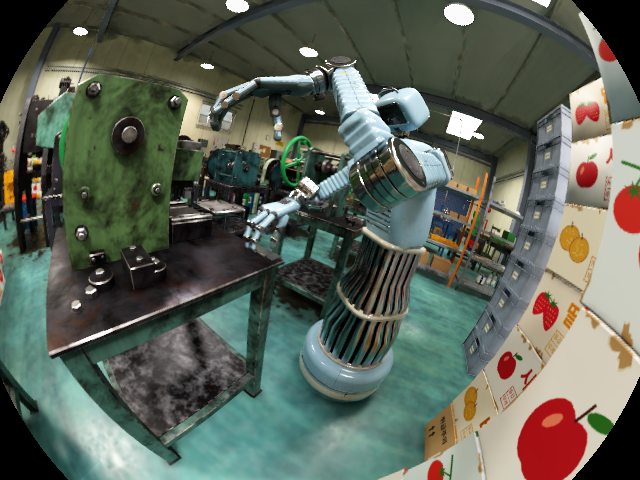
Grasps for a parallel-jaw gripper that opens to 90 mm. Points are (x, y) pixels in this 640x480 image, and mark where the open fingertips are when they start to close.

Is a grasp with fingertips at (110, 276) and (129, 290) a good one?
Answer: No

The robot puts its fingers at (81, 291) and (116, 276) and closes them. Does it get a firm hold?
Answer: Yes

